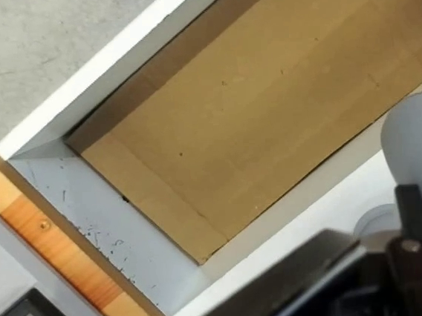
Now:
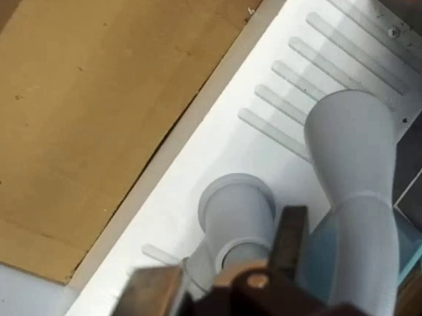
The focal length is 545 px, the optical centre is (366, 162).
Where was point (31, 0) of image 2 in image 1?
[265, 3]
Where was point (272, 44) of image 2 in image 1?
out of view
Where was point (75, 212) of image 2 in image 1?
[231, 200]
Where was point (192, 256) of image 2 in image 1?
hidden
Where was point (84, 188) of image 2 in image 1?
[247, 181]
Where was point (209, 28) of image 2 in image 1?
[404, 66]
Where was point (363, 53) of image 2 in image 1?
out of view
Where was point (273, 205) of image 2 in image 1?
out of view
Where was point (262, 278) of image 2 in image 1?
on the gripper
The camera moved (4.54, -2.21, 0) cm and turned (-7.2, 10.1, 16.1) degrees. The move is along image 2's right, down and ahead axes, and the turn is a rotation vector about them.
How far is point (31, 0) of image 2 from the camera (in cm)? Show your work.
In image 1: (265, 3)
Lens distortion: small
Corrected for the turn = (265, 3) rotated by (7.2, -10.1, -16.1) degrees = (100, -33)
Parallax in x = 100 - 31 = 69 px
Pixels from centre = 100 - 366 = -266 px
Depth = (focal length * move right - pixels from centre * move ahead) / parallax = (545 * 4.54 - (-266) * 0) / 69 = (2474.3 - 0) / 69 = 2474.3 / 69 = 35.9 cm
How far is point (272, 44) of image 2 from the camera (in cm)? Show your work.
In image 1: out of view, so can't triangulate
Depth ≈ 33.4 cm
